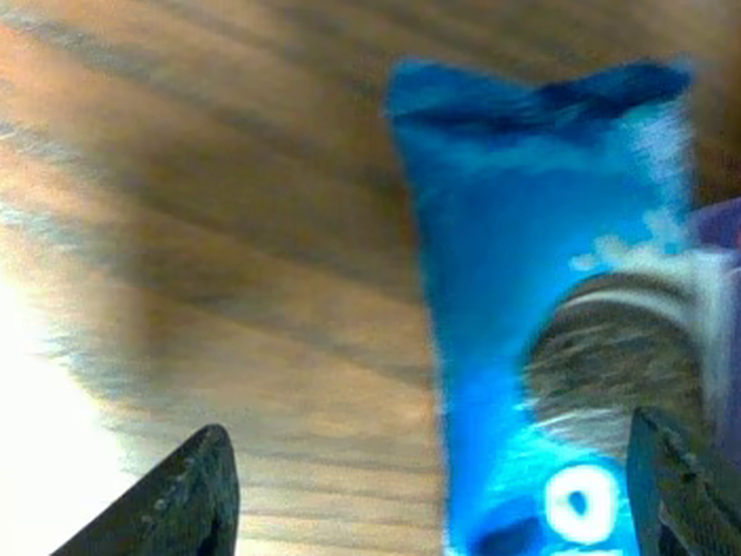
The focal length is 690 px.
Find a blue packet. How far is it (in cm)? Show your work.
Position in the image: (549, 168)
Edges: (435, 337), (684, 329)
Apparent size = sqrt((684 - 435)^2 + (337 - 329)^2) = 249 px
Actual size ≈ 4.9 cm
Depth = focal length * actual size / apparent size = 690 * 4.9 / 249 = 13.6 cm
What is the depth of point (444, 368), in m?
0.140
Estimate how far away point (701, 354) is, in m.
0.137
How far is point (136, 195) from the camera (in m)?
0.120
